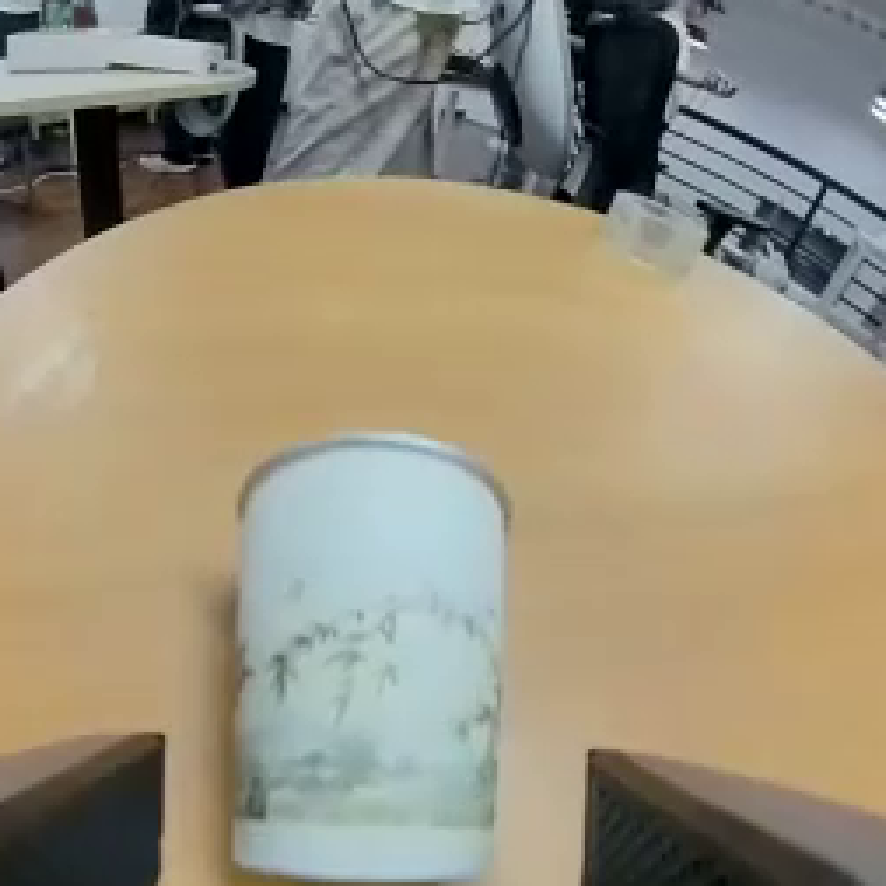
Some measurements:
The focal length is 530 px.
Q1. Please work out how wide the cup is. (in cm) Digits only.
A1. 5.9

